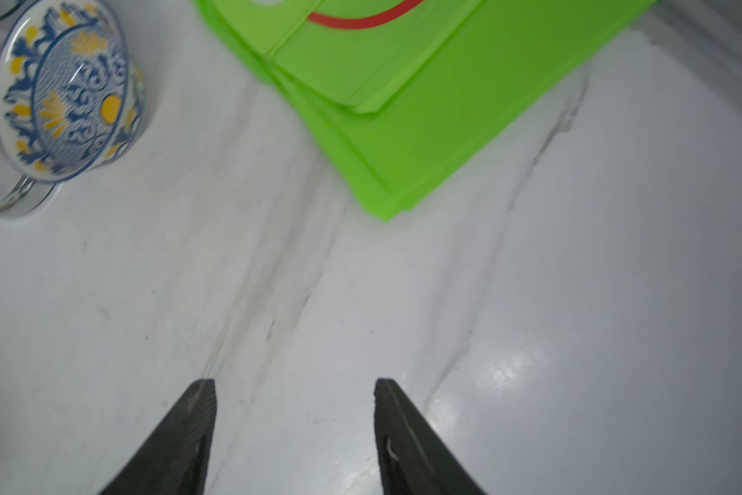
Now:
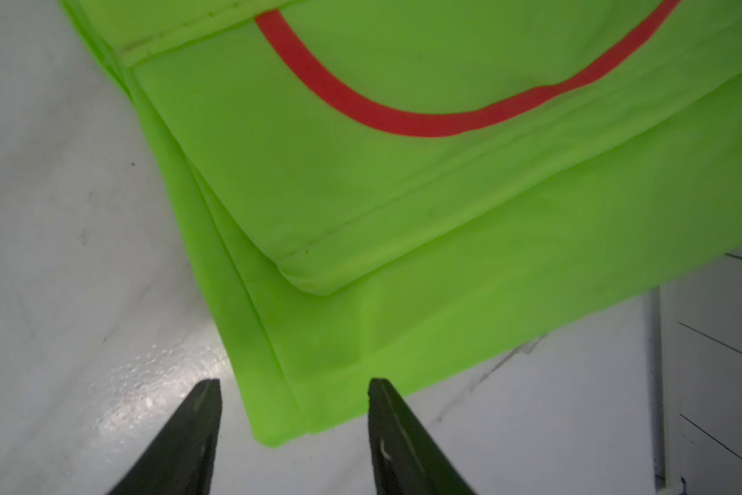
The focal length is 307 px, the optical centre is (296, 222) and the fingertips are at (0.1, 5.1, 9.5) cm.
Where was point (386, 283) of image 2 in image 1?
[411, 96]
